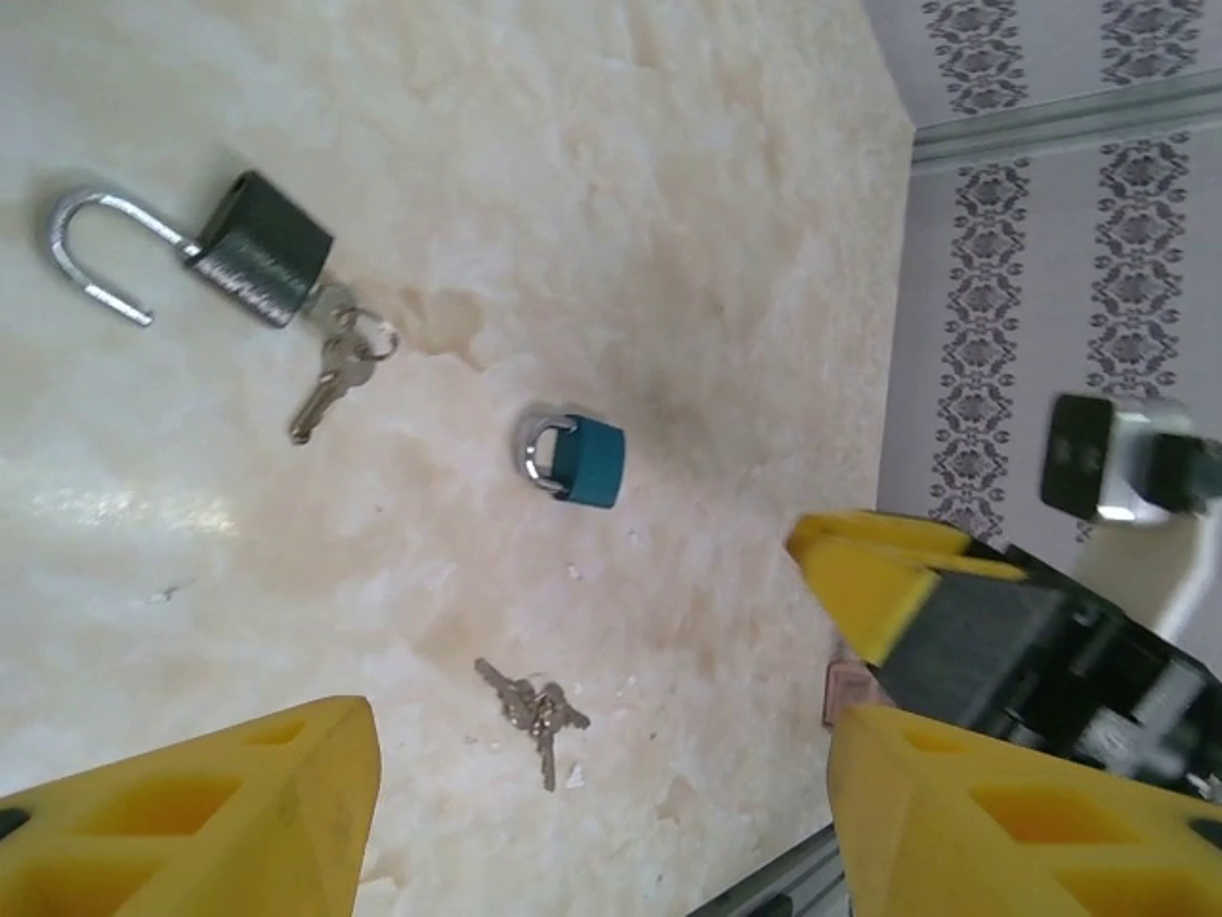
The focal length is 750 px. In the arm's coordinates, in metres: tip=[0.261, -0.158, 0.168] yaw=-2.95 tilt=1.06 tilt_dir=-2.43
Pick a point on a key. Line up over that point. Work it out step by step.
Key: pixel (329, 383)
Going straight down, the gripper lands at: (70, 601)
Error right in the picture ≈ 0.069 m
Error up in the picture ≈ 0.057 m
Picture right, in the arm's axes = (cos(yaw), sin(yaw)) = (cos(-2.95), sin(-2.95)) = (-0.982, -0.190)
Picture up, in the arm's axes = (-sin(yaw), cos(yaw)) = (0.190, -0.982)
Move = error right × picture right + error up × picture up = 0.069 × (-0.982, -0.190) + 0.057 × (0.190, -0.982) = (-0.057, -0.069) m
New position = tip + move = (0.261, -0.158) + (-0.057, -0.069) = (0.204, -0.227) m
Distance to move = √((-0.057)² + (-0.069)²) = 0.089 m
Lined up before the move (within 0.02 m)? 0.089 ≥ 0.02, so no
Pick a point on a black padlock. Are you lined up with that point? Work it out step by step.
Black padlock: pixel (264, 251)
Going straight down, the gripper lands at: (70, 601)
Error right in the picture ≈ 0.039 m
Error up in the picture ≈ 0.088 m
Picture right, in the arm's axes = (cos(yaw), sin(yaw)) = (cos(-2.95), sin(-2.95)) = (-0.982, -0.190)
Picture up, in the arm's axes = (-sin(yaw), cos(yaw)) = (0.190, -0.982)
Move = error right × picture right + error up × picture up = 0.039 × (-0.982, -0.190) + 0.088 × (0.190, -0.982) = (-0.022, -0.094) m
New position = tip + move = (0.261, -0.158) + (-0.022, -0.094) = (0.239, -0.252) m
Distance to move = √((-0.022)² + (-0.094)²) = 0.097 m
Lined up (within 0.02 m)? 0.097 ≥ 0.02, so no
